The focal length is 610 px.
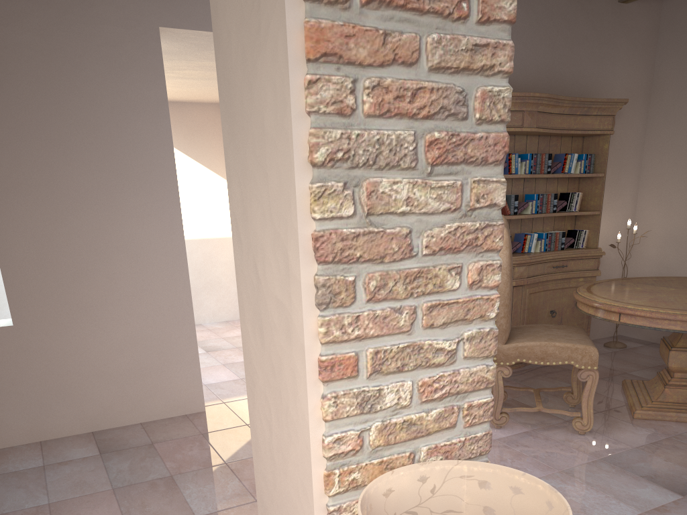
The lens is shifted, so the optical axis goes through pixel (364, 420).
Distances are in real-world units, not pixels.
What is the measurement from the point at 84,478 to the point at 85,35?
232 centimetres

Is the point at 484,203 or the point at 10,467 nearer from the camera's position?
the point at 484,203

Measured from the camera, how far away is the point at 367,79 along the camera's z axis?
1.02 metres

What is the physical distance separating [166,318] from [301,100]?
3.05 metres

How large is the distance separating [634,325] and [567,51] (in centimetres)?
261

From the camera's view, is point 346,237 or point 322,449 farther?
point 322,449

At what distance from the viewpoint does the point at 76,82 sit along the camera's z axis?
322 cm

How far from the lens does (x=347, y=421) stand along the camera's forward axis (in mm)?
1212

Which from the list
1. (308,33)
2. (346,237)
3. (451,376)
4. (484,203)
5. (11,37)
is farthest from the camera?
(11,37)

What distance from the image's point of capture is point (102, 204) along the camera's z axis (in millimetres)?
3451

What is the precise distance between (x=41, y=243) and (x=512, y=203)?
3211mm

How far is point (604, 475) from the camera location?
10.1 ft

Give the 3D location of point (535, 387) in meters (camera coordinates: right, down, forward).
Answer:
(1.26, -0.24, 4.45)

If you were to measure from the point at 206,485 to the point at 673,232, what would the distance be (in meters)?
4.53

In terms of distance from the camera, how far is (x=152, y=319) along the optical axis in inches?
149

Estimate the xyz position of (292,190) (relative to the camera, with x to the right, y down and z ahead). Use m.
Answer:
(-0.12, -0.39, 1.04)

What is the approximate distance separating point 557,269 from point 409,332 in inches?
162

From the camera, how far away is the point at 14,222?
328 centimetres

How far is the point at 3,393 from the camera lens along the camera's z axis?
350cm

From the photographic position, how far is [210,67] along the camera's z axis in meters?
4.43

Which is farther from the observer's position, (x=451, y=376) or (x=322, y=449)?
(x=451, y=376)

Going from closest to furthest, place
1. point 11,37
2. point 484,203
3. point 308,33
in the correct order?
point 308,33
point 484,203
point 11,37

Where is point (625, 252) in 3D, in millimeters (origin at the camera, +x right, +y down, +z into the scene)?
(2417, -1549, 5621)
